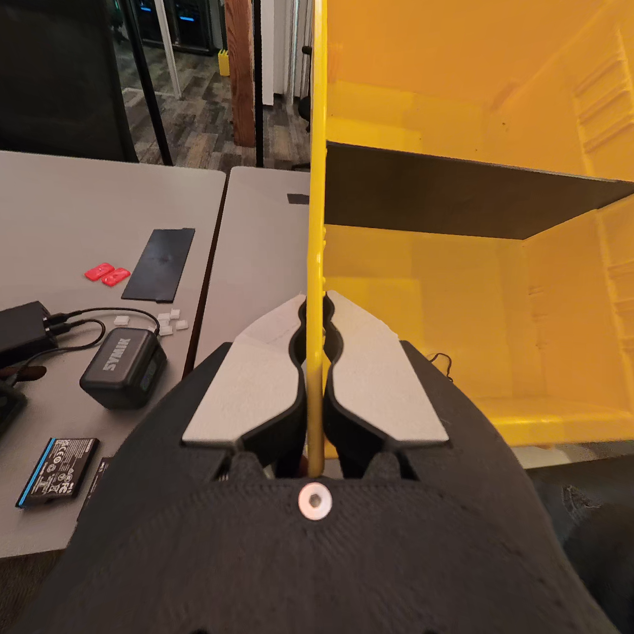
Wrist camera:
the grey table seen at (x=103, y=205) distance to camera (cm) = 53.5
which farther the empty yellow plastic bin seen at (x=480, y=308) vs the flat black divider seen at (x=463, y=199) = empty yellow plastic bin
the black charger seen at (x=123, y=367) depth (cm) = 27.1
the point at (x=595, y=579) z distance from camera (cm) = 22.9
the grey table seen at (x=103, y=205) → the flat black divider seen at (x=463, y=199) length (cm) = 65.5
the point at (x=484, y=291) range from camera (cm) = 20.8
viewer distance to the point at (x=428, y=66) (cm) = 20.7
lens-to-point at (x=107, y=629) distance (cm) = 3.6
